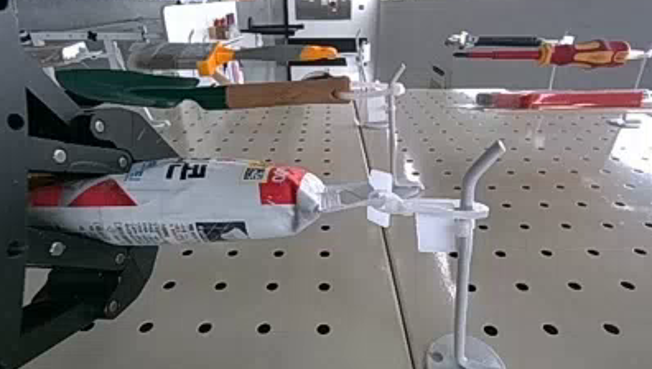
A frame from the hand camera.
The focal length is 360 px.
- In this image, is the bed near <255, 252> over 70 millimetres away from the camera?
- Not in the image
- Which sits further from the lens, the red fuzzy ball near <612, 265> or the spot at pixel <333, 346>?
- Red fuzzy ball not visible
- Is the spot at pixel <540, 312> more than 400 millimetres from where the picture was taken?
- No
